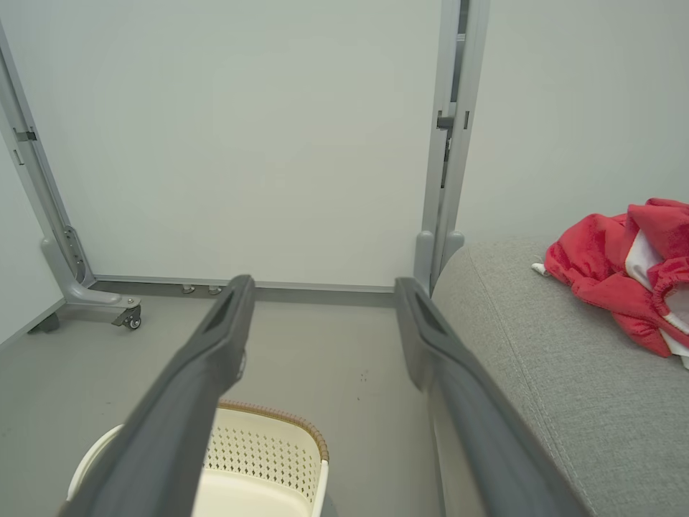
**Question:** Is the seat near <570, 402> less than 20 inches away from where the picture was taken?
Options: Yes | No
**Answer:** Yes

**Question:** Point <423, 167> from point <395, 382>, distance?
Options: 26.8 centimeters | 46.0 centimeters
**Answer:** 46.0 centimeters

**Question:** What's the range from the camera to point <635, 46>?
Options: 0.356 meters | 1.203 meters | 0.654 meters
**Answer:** 0.654 meters

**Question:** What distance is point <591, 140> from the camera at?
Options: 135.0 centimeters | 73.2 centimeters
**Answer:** 73.2 centimeters

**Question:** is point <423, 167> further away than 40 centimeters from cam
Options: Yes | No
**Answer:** Yes

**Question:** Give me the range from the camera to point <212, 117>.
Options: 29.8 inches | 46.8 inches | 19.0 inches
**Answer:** 29.8 inches

